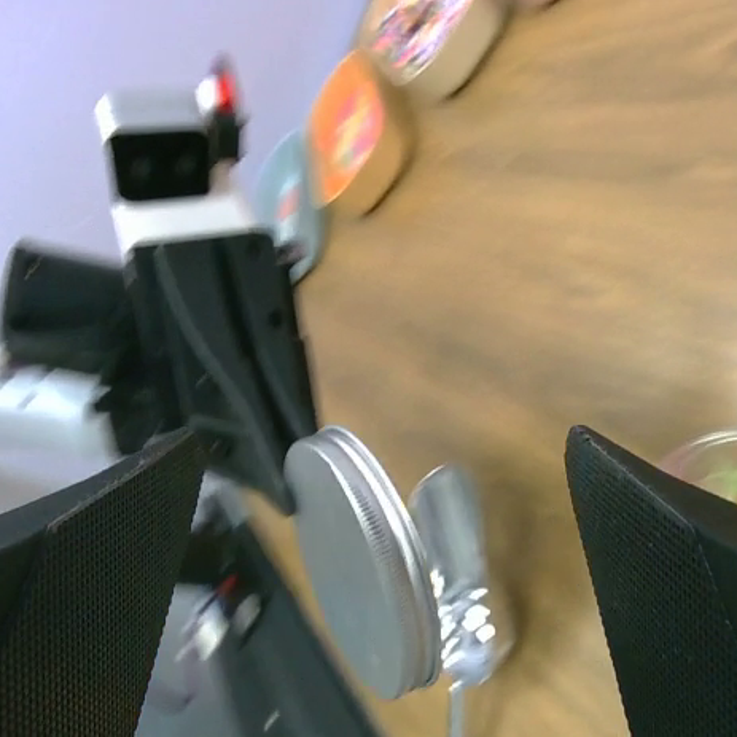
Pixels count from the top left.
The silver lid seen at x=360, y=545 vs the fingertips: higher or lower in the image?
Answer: lower
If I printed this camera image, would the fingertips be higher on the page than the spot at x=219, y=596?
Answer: yes
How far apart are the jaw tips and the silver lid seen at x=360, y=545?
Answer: 4.7 cm
